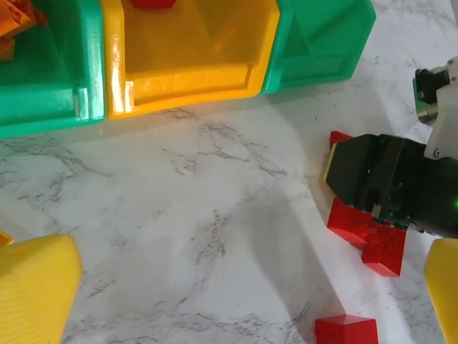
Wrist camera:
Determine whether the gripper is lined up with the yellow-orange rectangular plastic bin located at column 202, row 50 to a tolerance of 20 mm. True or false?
false
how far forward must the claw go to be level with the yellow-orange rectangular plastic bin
223 mm
